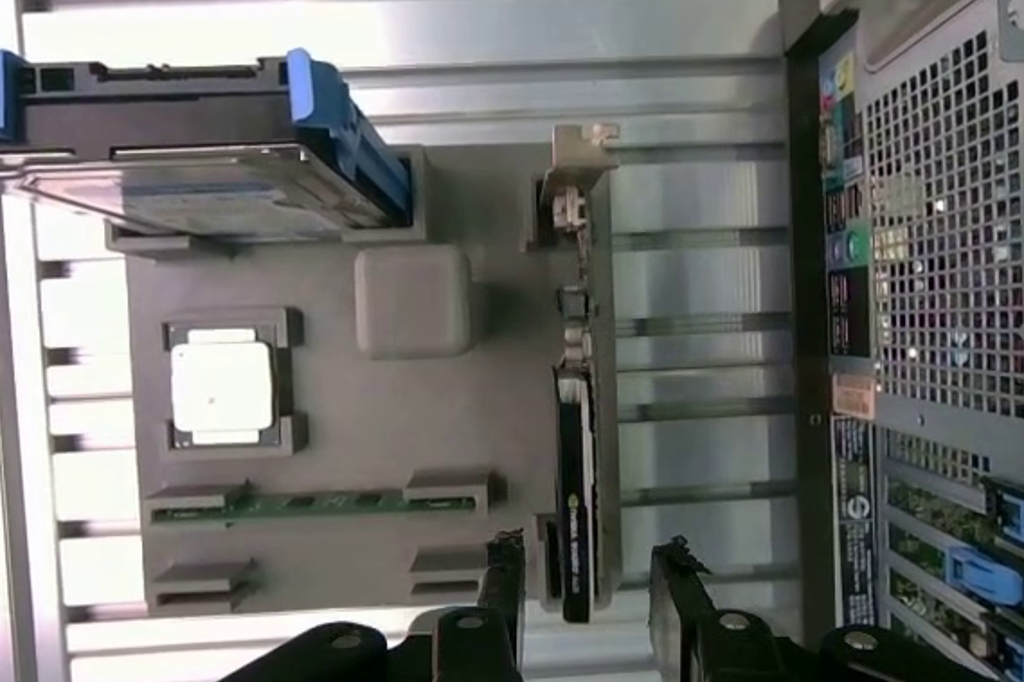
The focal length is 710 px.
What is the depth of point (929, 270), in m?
0.23
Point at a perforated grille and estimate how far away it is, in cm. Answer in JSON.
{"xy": [945, 128], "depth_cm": 22.1}
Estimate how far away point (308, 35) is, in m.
0.32
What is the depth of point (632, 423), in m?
0.33
